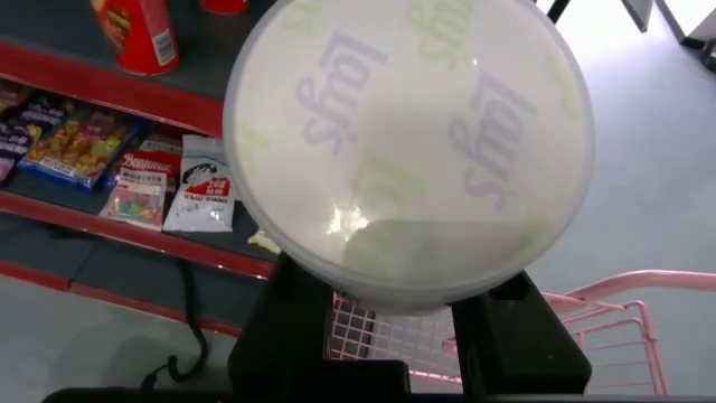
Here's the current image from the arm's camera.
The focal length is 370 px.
Work out how far the point at (x=199, y=362) is from the camera's viewpoint. (Unit: meters) Leave out the unit.
Answer:
1.06
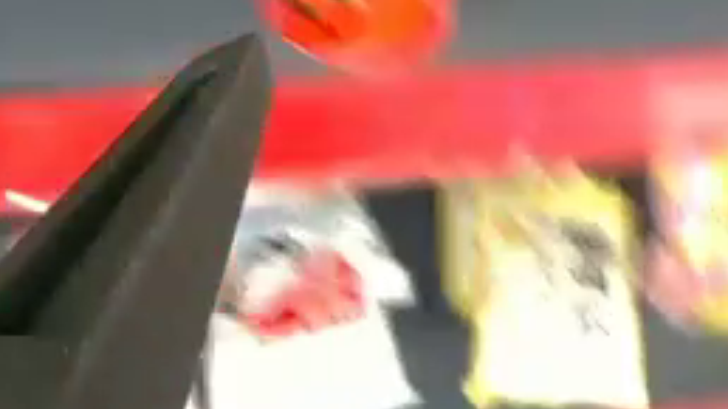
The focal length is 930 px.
Work out how far the point at (x=698, y=356) is from the camera's viewpoint. (Unit: meters) Leave out the unit.
Answer:
0.74
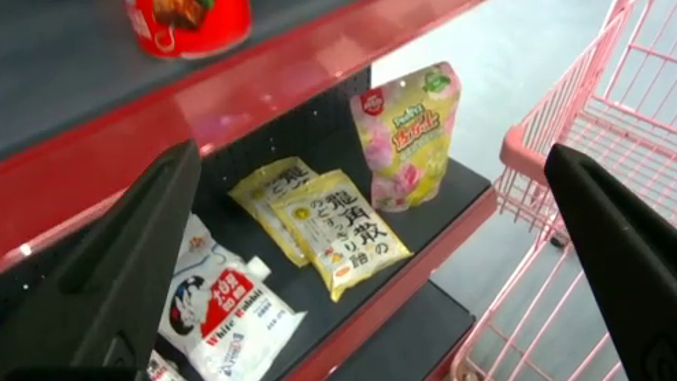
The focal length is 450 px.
Work out how far the point at (x=306, y=55) is from the camera's viewpoint. (Unit: meters) Leave out the unit.
Answer:
0.28
